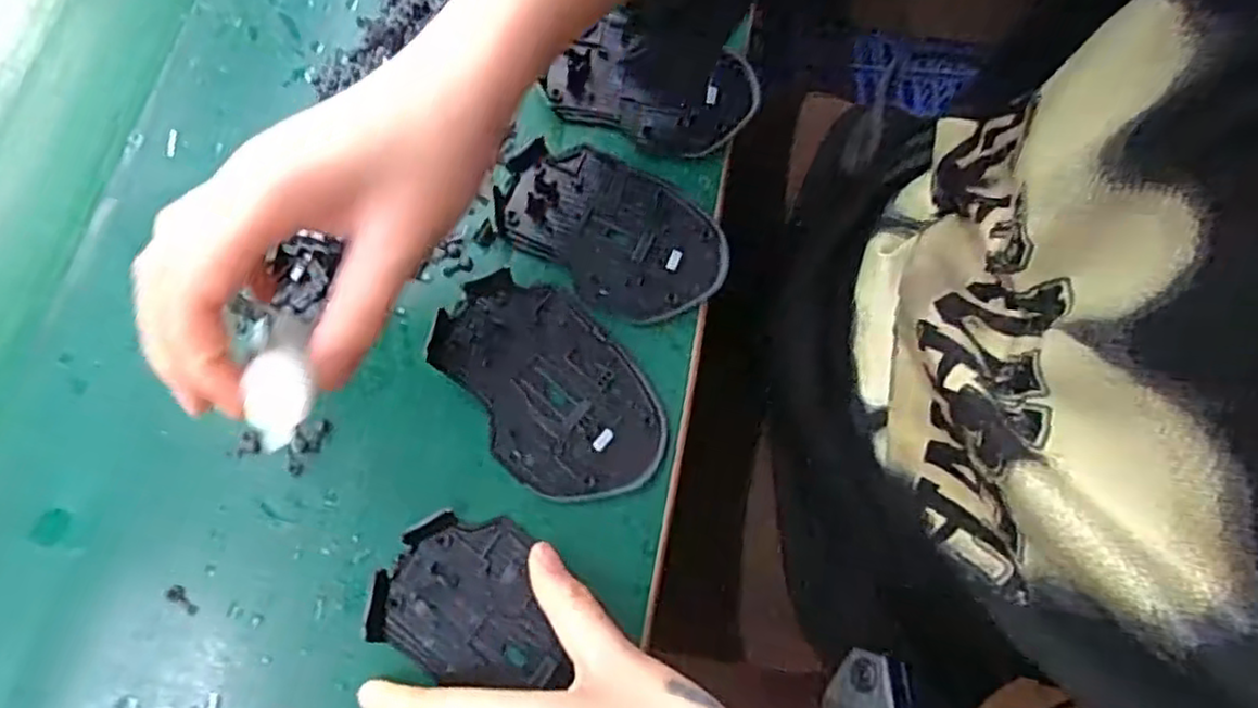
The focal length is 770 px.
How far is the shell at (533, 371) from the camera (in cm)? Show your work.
Edges: (473, 282), (625, 495)
Actual span ≈ 11.9 cm
Span in the image = √((625 - 473)² + (495 - 282)²) = 262 px
Depth = focal length · actual span / span in the image = 770 · 11.9 / 262 = 35.0 cm
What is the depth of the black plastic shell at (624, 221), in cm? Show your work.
Edges: (509, 157), (705, 303)
Actual span ≈ 12.1 cm
Span in the image = √((705 - 509)² + (303 - 157)²) = 244 px
Depth = focal length · actual span / span in the image = 770 · 12.1 / 244 = 38.2 cm
